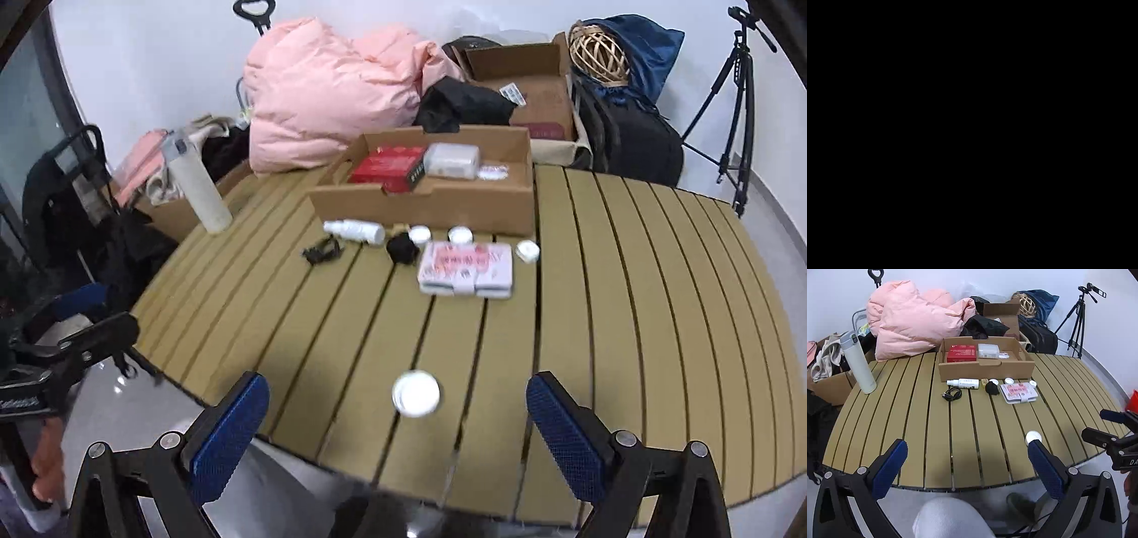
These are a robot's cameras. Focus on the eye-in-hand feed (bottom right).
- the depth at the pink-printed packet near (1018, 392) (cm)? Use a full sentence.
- Seen from the camera, the pink-printed packet near (1018, 392) lies at a depth of 39.6 cm.
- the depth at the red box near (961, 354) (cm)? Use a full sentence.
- Seen from the camera, the red box near (961, 354) lies at a depth of 49.1 cm.
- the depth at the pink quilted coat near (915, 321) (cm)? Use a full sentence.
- Seen from the camera, the pink quilted coat near (915, 321) lies at a depth of 44.4 cm.
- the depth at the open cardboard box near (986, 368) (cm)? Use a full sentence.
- Seen from the camera, the open cardboard box near (986, 368) lies at a depth of 41.6 cm.
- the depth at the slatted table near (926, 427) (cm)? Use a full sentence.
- Seen from the camera, the slatted table near (926, 427) lies at a depth of 33.3 cm.
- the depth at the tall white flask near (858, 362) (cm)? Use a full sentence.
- Seen from the camera, the tall white flask near (858, 362) lies at a depth of 31.5 cm.
